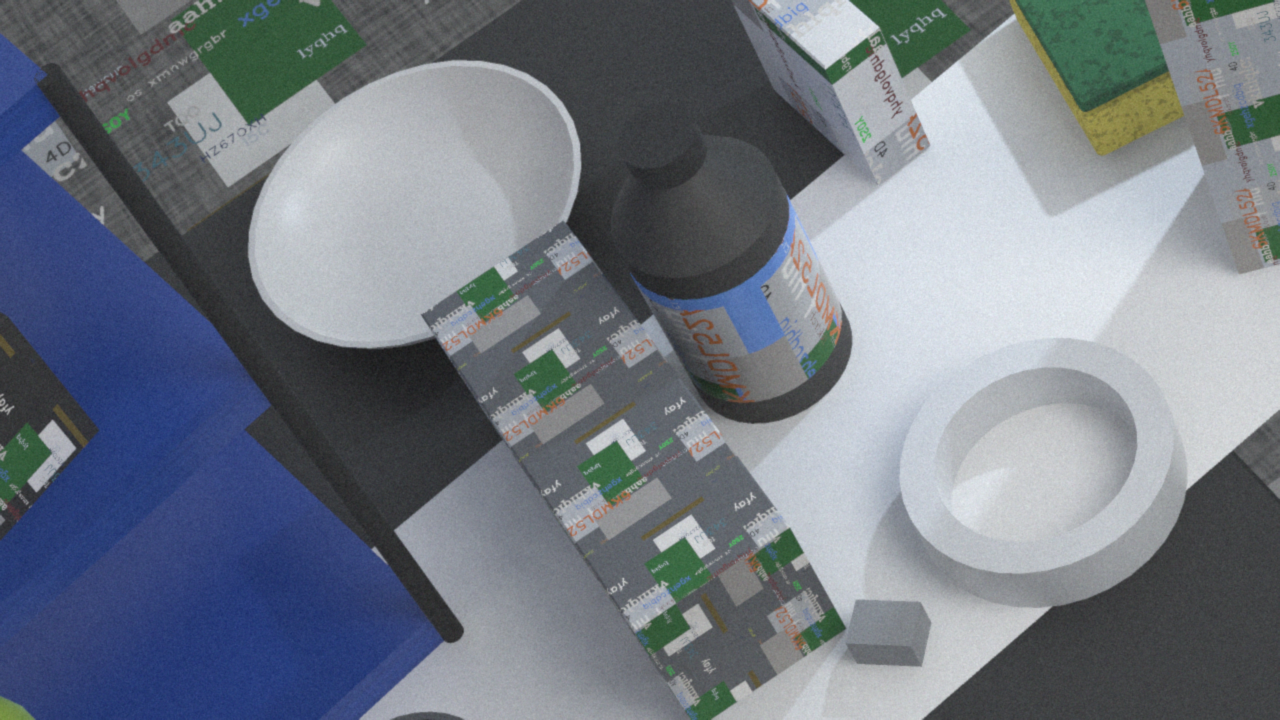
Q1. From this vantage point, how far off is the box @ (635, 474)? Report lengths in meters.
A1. ~1.29 m

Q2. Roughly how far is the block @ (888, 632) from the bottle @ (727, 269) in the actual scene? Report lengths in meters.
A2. ~0.14 m

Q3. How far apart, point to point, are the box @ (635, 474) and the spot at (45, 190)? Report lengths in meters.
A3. ~0.24 m

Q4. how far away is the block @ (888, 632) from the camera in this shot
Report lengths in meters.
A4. ~1.28 m

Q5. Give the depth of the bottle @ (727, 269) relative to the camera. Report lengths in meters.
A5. ~1.30 m

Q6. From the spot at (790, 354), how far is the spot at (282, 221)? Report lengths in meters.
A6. ~0.26 m

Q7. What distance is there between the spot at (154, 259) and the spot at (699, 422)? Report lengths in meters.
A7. ~0.34 m

